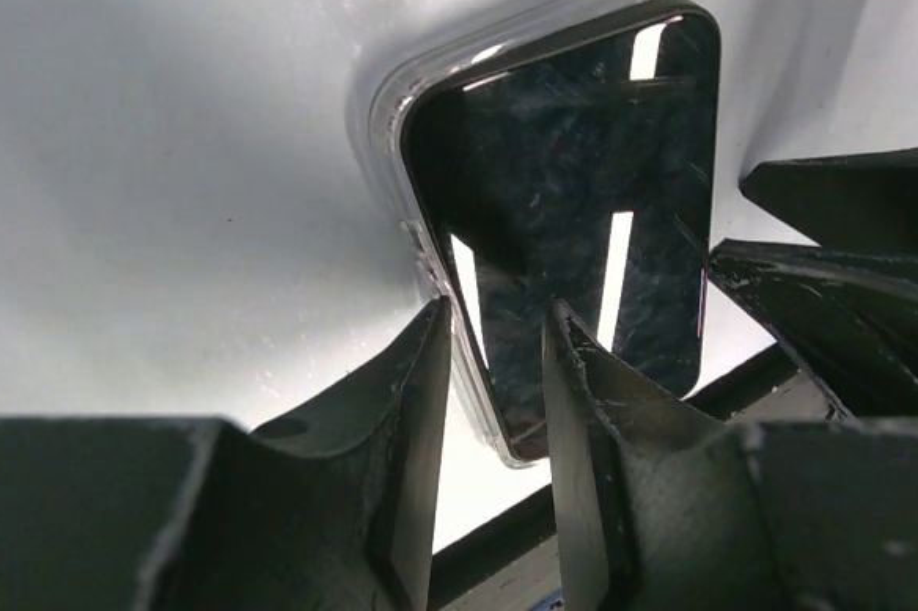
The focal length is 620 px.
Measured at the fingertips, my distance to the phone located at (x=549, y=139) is 4.4 cm.
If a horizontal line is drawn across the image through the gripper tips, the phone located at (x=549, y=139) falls above it.
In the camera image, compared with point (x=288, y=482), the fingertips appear higher.
